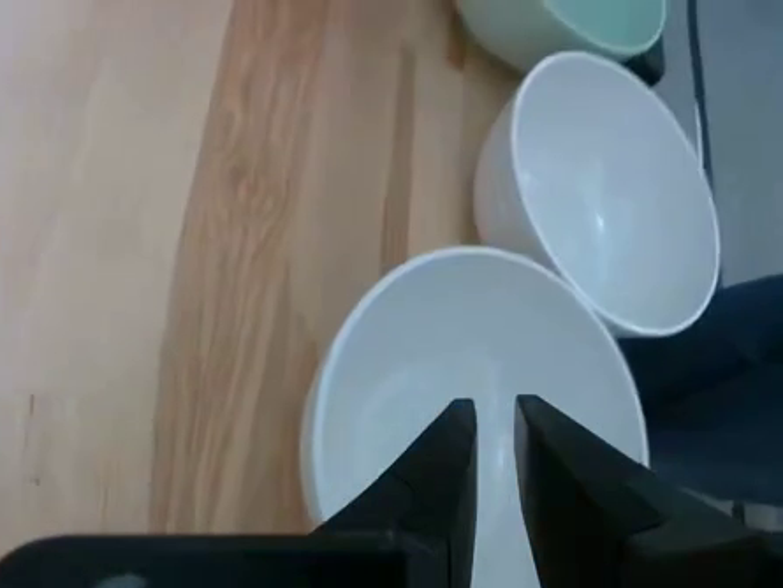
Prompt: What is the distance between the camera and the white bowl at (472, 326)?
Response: 26.1 centimeters

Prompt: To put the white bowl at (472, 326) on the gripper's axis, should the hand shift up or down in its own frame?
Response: down

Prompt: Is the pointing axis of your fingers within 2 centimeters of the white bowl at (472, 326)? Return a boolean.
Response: false

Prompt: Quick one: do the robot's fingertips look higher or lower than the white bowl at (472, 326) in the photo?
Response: lower

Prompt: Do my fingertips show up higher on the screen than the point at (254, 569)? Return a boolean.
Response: true

